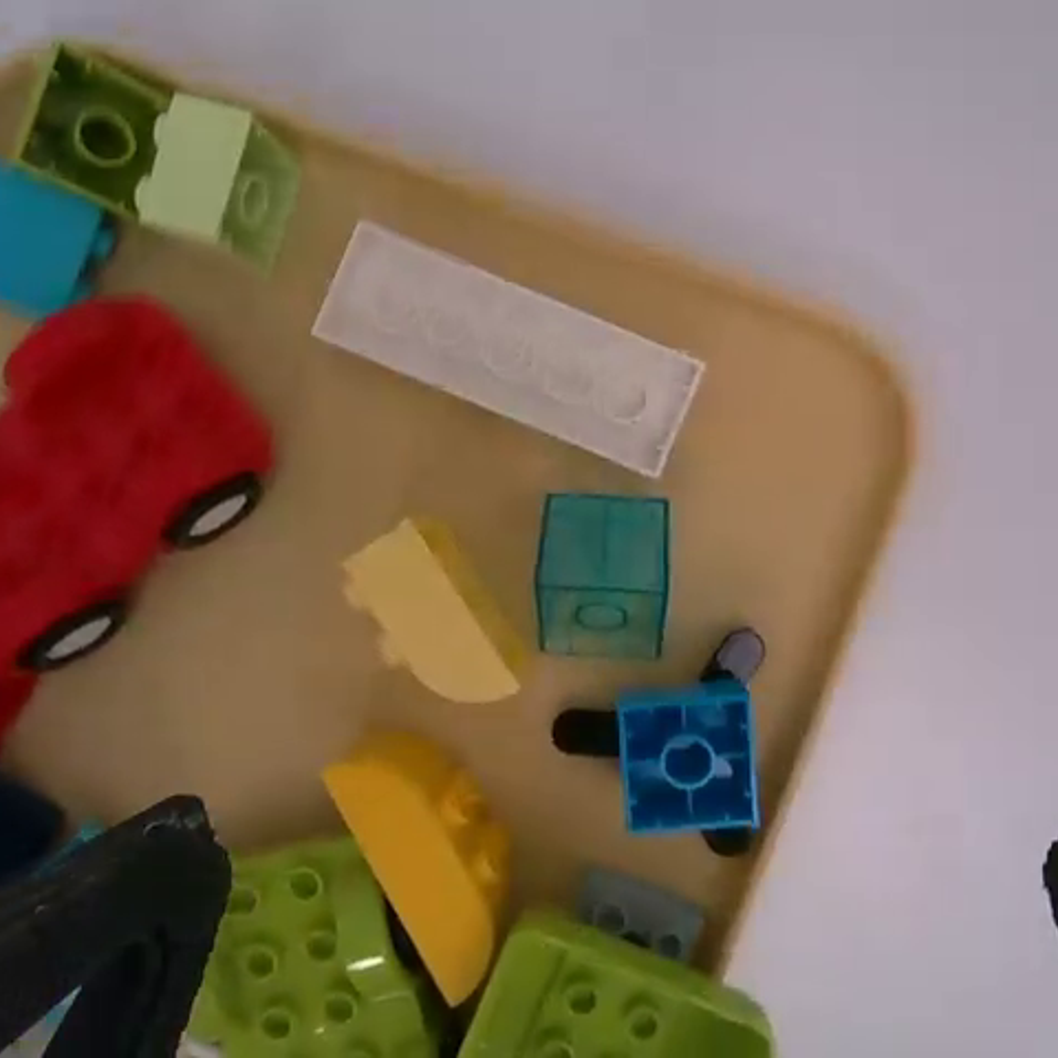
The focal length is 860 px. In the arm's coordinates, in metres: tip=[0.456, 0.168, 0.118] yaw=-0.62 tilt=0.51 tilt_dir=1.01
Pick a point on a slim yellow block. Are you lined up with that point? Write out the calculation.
Slim yellow block: pixel (413, 805)
Where the gripper would land: (650, 706)
Offset right in the picture ≈ -0.057 m
Offset up in the picture ≈ -0.023 m
Picture right, in the arm's axes = (cos(yaw), sin(yaw)) = (cos(-0.62), sin(-0.62)) = (0.814, -0.581)
Picture up, in the arm's axes = (-sin(yaw), cos(yaw)) = (0.581, 0.814)
Move = offset right × picture right + offset up × picture up = -0.057 × (0.814, -0.581) + (-0.023) × (0.581, 0.814) = (-0.060, 0.014) m
Target = tip + move = (0.456, 0.168) + (-0.060, 0.014) = (0.396, 0.182) m
Distance to move = √((-0.060)² + 0.014²) = 0.062 m
Lined up (within 0.02 m)? 0.062 ≥ 0.02, so no
